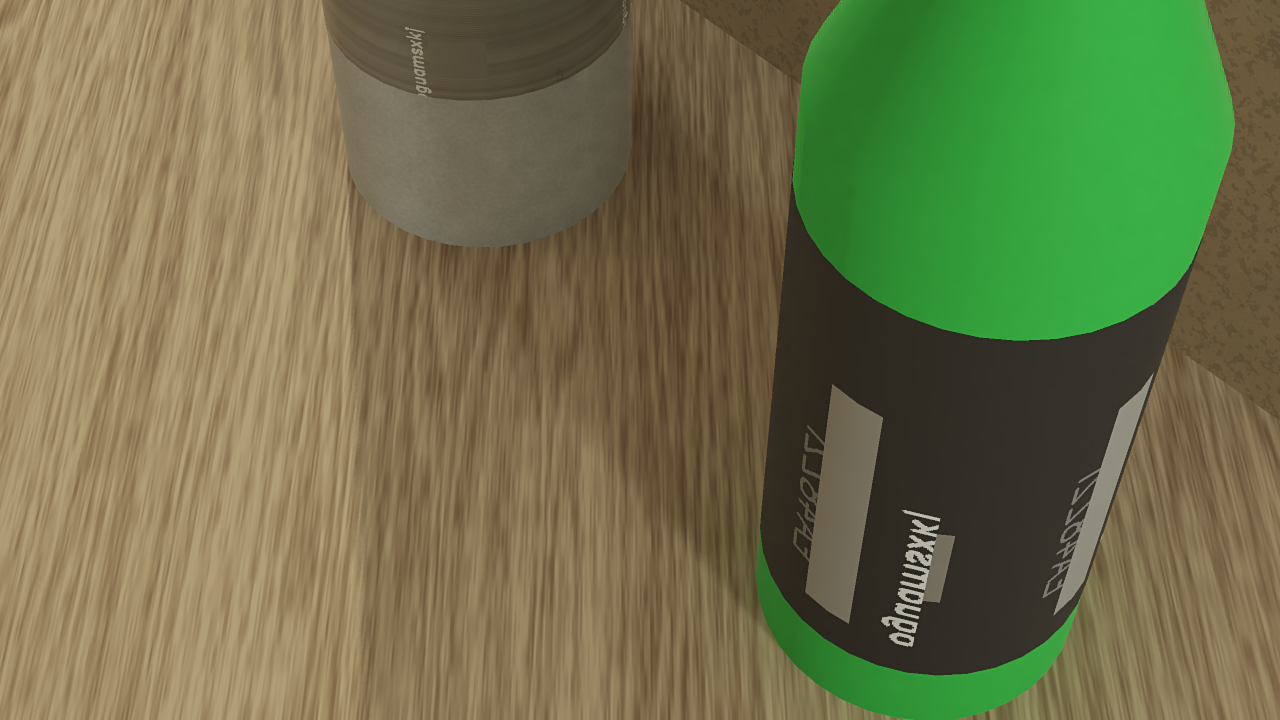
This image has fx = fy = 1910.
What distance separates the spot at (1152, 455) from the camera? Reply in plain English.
Around 35.2 cm.
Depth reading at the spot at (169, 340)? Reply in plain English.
It's roughly 36.9 cm from the lens.
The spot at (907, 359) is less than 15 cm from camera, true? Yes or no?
No.
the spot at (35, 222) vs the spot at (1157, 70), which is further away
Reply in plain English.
The spot at (35, 222), I'd say.
